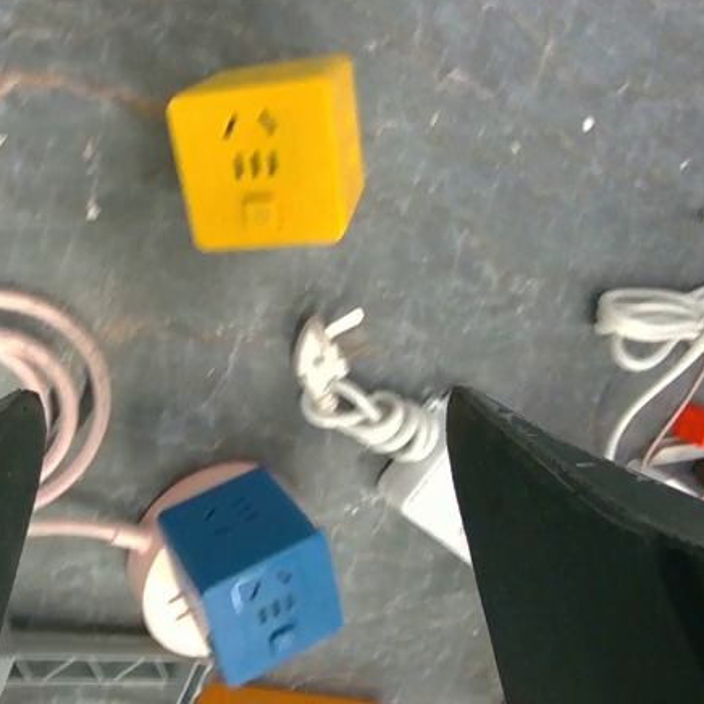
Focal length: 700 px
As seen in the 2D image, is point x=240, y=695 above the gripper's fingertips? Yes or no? No.
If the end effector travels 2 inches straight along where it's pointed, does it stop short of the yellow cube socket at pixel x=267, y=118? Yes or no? Yes
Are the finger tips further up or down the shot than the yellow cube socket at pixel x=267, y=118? The finger tips are further down in the shot.
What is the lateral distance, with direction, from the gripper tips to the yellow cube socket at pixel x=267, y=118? It's 0.3 inches to the right.
